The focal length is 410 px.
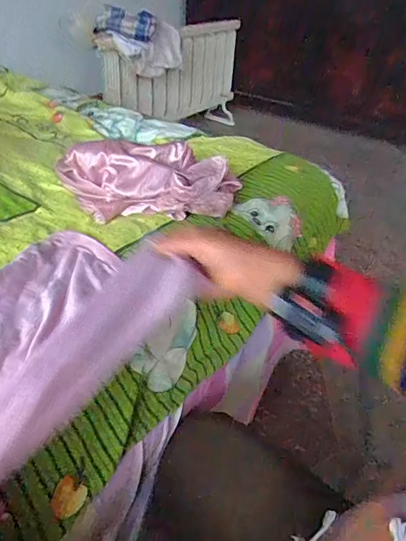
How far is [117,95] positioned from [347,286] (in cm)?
242.1

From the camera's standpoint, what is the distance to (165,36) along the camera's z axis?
2199mm

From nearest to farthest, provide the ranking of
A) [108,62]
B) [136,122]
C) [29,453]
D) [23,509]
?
1. [29,453]
2. [23,509]
3. [136,122]
4. [108,62]

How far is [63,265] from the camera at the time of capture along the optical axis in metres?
0.578

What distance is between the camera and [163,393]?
0.483 m

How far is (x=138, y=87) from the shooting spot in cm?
242.9

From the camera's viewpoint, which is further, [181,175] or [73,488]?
[181,175]

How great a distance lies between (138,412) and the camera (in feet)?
1.474

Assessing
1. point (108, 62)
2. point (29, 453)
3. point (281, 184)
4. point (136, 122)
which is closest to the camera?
point (29, 453)

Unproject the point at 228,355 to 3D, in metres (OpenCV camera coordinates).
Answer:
(0.035, 0.116, 0.563)

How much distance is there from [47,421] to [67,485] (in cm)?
12.3

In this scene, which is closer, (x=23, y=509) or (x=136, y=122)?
(x=23, y=509)

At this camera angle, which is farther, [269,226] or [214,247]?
[269,226]

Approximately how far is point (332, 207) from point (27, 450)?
0.755m

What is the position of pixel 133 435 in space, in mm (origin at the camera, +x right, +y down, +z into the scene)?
(-75, 177, 439)

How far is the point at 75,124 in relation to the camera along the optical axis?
1.050 metres

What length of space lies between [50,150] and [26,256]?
438 millimetres

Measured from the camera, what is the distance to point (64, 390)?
31.4cm

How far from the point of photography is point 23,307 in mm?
511

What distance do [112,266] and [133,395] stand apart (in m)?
0.198

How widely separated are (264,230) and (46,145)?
0.578m

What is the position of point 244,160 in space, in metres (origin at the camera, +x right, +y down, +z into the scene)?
(0.090, -0.241, 0.898)

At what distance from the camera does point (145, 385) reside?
46.8cm
